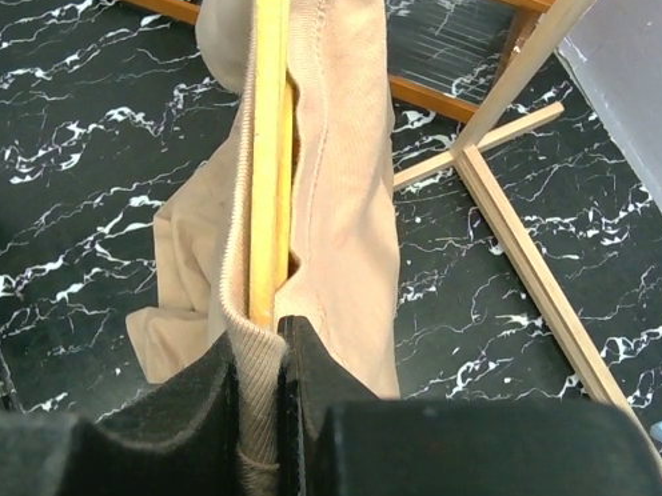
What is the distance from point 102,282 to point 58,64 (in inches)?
10.31

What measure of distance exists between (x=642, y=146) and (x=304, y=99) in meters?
0.597

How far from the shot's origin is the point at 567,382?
547 mm

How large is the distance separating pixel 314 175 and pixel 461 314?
0.439 m

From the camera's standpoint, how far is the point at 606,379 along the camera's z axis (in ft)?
1.670

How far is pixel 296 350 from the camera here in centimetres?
11.6

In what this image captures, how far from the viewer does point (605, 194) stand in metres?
0.609

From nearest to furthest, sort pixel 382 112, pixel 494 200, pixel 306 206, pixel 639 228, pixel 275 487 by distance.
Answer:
pixel 275 487
pixel 306 206
pixel 382 112
pixel 494 200
pixel 639 228

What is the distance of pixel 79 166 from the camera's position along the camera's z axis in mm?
552

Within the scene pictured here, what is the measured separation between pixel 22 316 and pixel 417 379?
40.3cm

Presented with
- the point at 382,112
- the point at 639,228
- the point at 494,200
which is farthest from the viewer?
the point at 639,228

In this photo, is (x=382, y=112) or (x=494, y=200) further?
(x=494, y=200)

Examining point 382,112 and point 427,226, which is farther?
point 427,226

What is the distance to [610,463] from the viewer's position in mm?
32

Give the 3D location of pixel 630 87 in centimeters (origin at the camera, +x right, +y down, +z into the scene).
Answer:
(33.0, -17.7, 60.4)

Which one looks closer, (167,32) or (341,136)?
(341,136)

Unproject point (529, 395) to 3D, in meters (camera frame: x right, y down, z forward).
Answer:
(0.200, 0.150, 0.539)

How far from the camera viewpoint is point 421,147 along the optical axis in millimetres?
600

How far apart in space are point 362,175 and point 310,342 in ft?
0.203

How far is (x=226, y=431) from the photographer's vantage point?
0.288ft

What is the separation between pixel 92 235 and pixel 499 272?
0.432 metres

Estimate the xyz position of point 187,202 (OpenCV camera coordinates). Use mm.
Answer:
(-147, -47, 529)

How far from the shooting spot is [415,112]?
611mm
